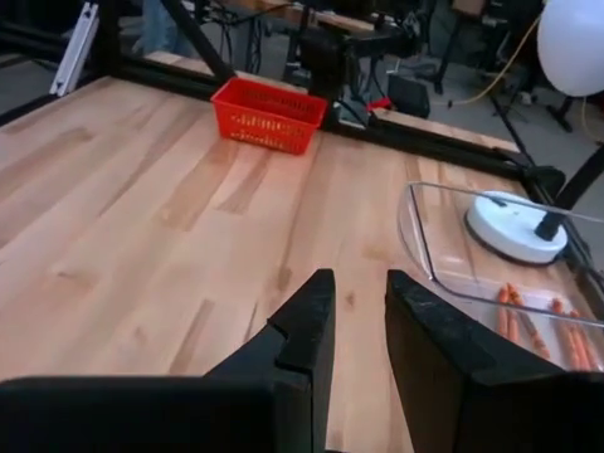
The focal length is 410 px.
Input: Of the spot at pixel 534,228 and the spot at pixel 272,249, is the latter farther from the camera? Answer in JSON.
Output: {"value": false}
Input: Distance of the spot at pixel 128,277 relative to the spot at pixel 454,235? (in mm) Answer in JSON.
Output: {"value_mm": 374}
Input: For my depth test, please say which of the spot at pixel 128,277 and the spot at pixel 549,117 is the farther object. Answer in JSON.
Output: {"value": "spot at pixel 549,117"}
Input: Is the spot at pixel 454,235 further back in the scene than the spot at pixel 156,283? Answer in JSON.
Output: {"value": true}
